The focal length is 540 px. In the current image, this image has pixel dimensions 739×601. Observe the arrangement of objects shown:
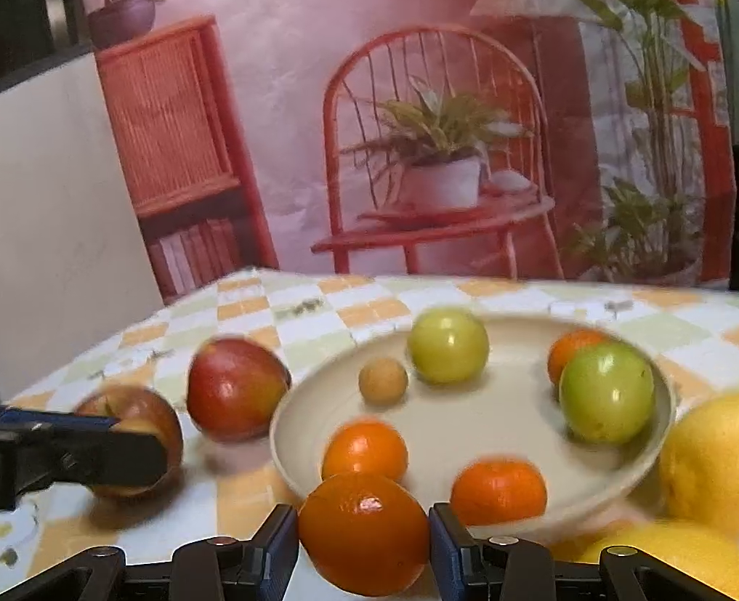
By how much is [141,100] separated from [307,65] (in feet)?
0.91

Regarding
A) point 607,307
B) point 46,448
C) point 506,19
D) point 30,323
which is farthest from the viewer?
point 30,323

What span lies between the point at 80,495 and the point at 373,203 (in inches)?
29.24

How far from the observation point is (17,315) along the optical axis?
113.7 cm

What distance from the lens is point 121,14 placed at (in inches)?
29.66

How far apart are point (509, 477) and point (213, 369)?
168 mm

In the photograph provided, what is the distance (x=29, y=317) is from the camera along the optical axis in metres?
1.15

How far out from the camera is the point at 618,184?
3.333ft

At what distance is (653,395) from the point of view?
0.715 feet

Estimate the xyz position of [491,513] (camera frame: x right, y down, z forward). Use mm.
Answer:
(44, 74, 178)

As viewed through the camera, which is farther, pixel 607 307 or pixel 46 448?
pixel 607 307

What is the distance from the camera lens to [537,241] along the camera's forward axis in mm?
1018

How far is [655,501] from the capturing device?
0.19 m

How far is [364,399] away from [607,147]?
90.8 cm

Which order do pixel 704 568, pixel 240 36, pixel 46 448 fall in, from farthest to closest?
pixel 240 36 > pixel 46 448 > pixel 704 568

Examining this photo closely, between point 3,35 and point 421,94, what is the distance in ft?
3.76

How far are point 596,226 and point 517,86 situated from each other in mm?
325

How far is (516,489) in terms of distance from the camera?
0.591ft

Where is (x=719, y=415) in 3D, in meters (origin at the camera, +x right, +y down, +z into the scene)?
(0.125, 0.036, 0.162)

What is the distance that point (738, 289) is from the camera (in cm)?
116.4

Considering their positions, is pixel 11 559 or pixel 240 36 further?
pixel 240 36

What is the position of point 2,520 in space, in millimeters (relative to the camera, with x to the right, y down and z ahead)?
(-232, 128, 263)

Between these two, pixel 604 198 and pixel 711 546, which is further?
pixel 604 198
